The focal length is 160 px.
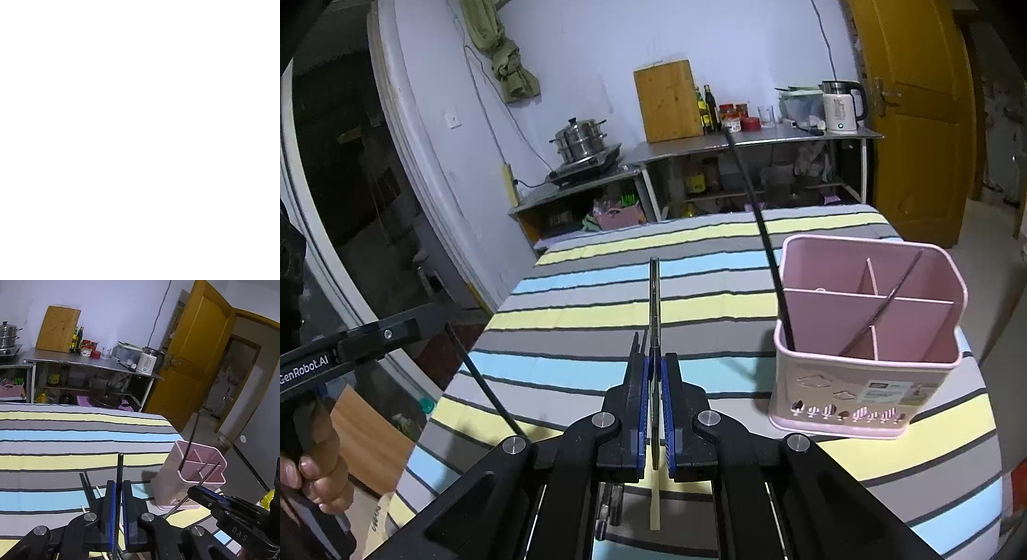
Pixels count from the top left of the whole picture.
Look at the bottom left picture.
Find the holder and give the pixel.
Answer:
(190, 477)

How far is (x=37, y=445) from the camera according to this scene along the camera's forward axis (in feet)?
1.171

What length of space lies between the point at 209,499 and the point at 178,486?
0.137 metres

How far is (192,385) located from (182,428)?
0.701 meters

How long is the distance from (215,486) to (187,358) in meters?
1.547

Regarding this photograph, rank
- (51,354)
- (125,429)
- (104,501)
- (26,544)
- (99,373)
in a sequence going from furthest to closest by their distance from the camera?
(99,373) → (51,354) → (125,429) → (104,501) → (26,544)

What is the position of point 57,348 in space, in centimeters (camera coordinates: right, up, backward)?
(-71.3, 67.9, -123.7)

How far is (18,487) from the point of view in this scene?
0.792 ft

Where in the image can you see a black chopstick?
(120, 467)

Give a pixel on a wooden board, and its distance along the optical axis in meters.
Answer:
(58, 328), 1.156 meters

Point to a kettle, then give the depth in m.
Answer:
[148,360], 1.326 m

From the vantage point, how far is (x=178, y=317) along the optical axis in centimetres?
151.1

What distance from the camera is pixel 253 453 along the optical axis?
95.8 centimetres

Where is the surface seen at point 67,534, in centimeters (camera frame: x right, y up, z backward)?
(-3.1, -5.1, -5.4)

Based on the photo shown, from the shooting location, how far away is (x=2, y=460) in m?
0.269

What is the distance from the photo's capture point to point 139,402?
5.376 feet

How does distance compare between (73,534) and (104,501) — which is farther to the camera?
(104,501)

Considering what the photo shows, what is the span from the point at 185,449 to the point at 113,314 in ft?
5.030

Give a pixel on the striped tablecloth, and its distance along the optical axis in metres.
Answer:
(37, 443), 0.362 metres

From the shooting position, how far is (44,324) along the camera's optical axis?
1.084 metres

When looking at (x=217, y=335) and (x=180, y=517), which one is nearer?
(x=180, y=517)

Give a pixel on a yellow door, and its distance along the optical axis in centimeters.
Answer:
(198, 345), 156.4 centimeters

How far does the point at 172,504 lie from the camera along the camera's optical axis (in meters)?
0.341
